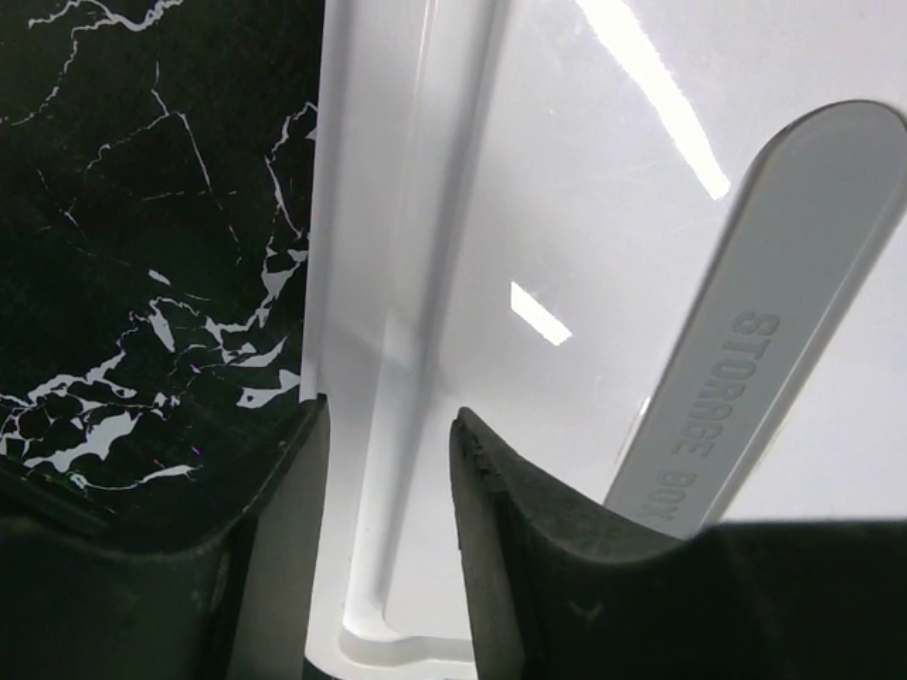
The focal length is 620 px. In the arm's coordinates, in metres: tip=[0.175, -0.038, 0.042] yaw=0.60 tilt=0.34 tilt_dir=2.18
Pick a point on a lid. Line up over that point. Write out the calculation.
Lid: at (600, 170)
Going straight down, the gripper lands at: (385, 380)
Error right in the picture ≈ 0.045 m
Error up in the picture ≈ 0.057 m
Picture right, in the arm's axes = (cos(yaw), sin(yaw)) = (cos(0.60), sin(0.60)) = (0.825, 0.565)
Picture up, in the arm's axes = (-sin(yaw), cos(yaw)) = (-0.565, 0.825)
Move = error right · picture right + error up · picture up = 0.045 · (0.825, 0.565) + 0.057 · (-0.565, 0.825) = (0.005, 0.072) m
Target = tip + move = (0.175, -0.038) + (0.005, 0.072) = (0.180, 0.034) m
Distance to move = √(0.005² + 0.072²) = 0.072 m
Lined up already (within 0.02 m)? 0.072 ≥ 0.02, so no
